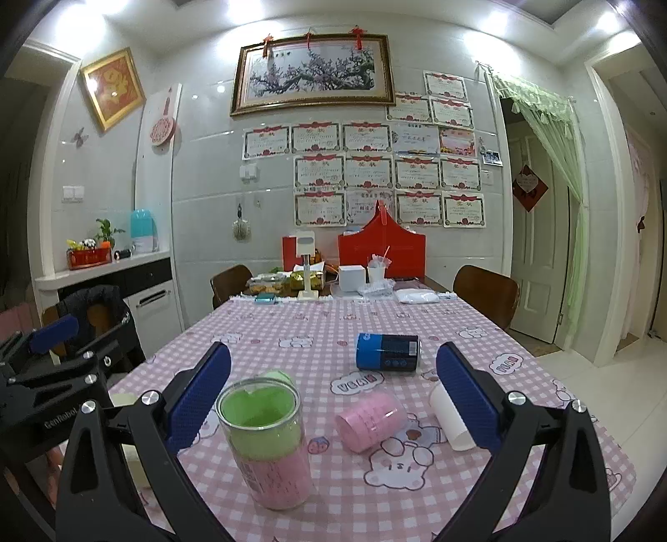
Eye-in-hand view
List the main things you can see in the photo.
Cups, gripper jaws, table, tablecloth, chairs, certificates, framed pictures, potted plant, green curtain, door
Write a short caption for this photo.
Robot gripper facing cups on a dining table
the pink cup located at [370, 422] vs the point at [435, 386], which is further away
The point at [435, 386] is deeper.
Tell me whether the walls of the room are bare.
No, they have framed pictures and rows of certificates on them.
What's the z-distance of the point at [329, 388] from the camera (millimetres)?
Roughly 393 millimeters from the viewpoint.
